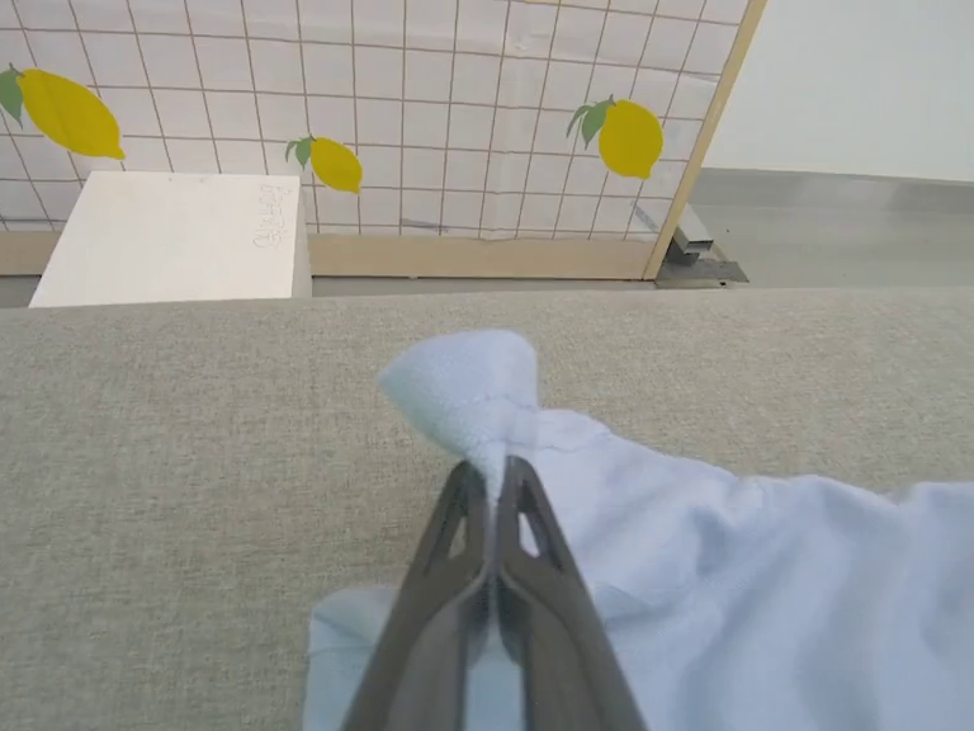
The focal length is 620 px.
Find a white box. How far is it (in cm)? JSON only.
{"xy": [171, 236], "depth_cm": 60.5}
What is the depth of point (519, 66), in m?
0.632
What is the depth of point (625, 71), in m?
0.650
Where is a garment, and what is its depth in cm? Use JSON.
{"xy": [955, 670], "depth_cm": 16.8}
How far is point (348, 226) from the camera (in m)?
0.751
